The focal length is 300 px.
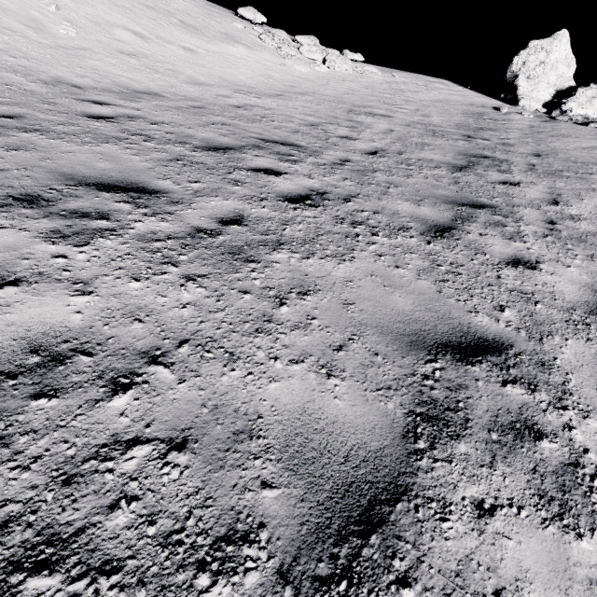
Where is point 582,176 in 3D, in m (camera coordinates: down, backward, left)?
(-3.23, -7.92, -7.53)

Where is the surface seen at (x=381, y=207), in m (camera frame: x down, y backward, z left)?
(-1.46, -4.80, -1.33)

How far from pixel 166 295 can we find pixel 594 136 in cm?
1623

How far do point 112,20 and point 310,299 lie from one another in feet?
45.7

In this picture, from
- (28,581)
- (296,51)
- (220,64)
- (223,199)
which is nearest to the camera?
(28,581)

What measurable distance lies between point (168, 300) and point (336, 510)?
1840 millimetres

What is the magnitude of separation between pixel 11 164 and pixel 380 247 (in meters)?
4.42

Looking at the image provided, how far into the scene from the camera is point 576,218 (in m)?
5.88

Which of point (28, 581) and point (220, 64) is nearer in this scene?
point (28, 581)

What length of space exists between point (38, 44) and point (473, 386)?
12.0 m

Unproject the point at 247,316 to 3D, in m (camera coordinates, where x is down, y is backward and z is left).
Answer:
(0.15, -2.41, 0.41)

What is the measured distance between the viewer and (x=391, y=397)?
80.6 inches

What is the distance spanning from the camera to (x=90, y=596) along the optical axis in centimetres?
112

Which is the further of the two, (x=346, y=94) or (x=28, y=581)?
(x=346, y=94)

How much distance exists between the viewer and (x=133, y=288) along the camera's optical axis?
2.40 metres

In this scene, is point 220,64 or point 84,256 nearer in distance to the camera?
point 84,256

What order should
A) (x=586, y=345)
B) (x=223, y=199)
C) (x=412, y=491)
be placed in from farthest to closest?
(x=223, y=199), (x=586, y=345), (x=412, y=491)

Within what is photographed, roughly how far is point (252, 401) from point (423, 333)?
1639 mm

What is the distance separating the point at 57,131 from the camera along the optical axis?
14.6 feet

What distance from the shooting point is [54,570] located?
1.15 meters

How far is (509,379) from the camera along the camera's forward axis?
239 cm

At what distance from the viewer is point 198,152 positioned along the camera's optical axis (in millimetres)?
5129

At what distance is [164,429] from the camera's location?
5.32 ft
